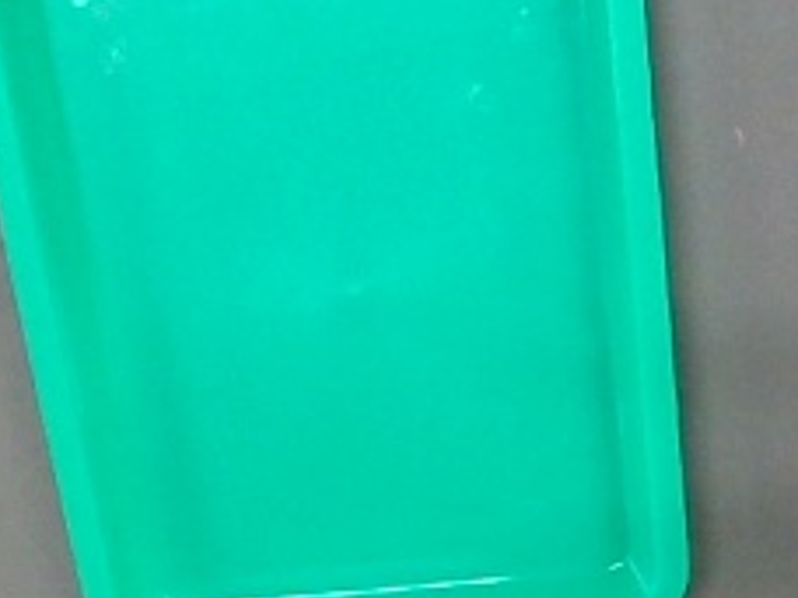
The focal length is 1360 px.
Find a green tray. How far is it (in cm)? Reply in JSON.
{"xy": [313, 124], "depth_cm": 56.1}
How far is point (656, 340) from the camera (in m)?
0.557
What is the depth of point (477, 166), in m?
0.565
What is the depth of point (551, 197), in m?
0.569
